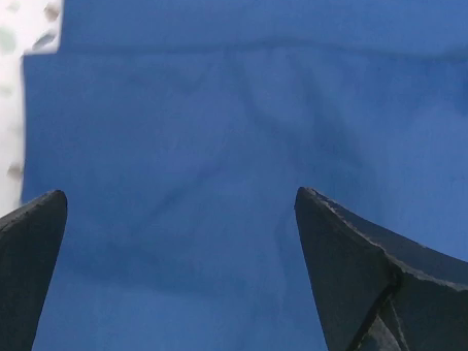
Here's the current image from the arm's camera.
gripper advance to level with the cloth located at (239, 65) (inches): 6
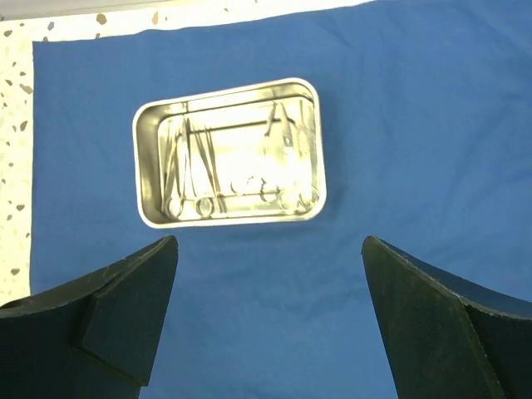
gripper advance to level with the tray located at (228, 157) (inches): 10
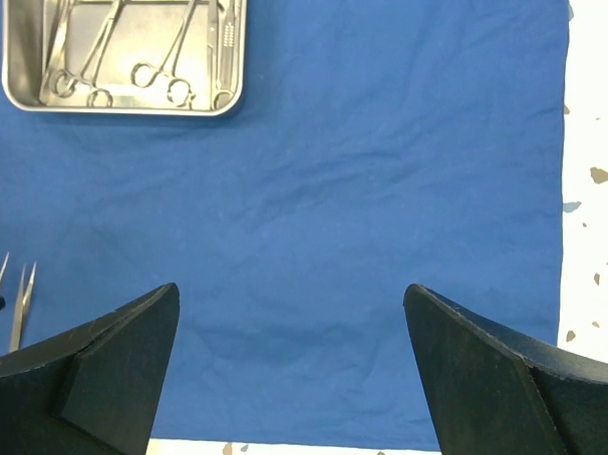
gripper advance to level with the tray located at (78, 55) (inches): 13
